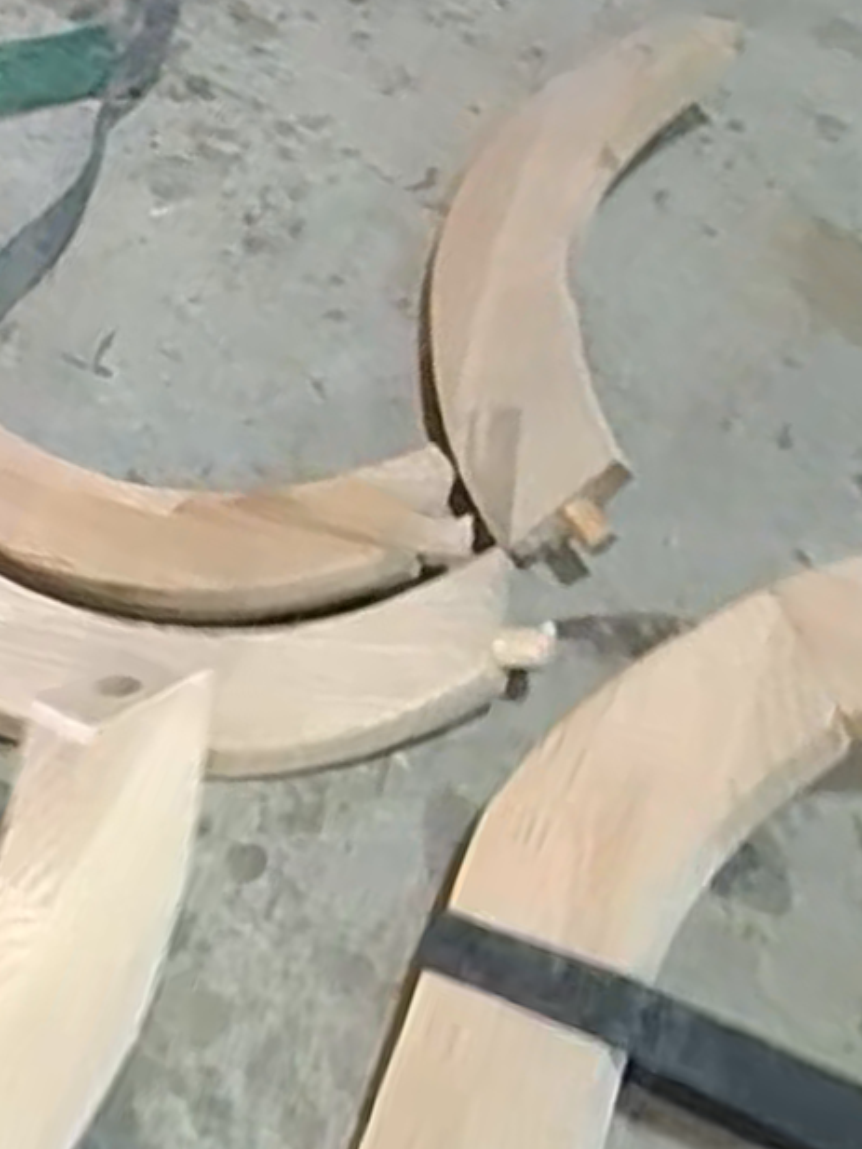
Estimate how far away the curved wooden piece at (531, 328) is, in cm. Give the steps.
Edges: (658, 23), (520, 562)
Real size ≈ 27.4 cm
Size in pixels = √((658 − 520)² + (562 − 23)²) = 556 px
Focal length ≈ 1420 px
Depth = focal length × real size ÷ size in pixels = 1420 × 27.4 ÷ 556 = 70.0 cm
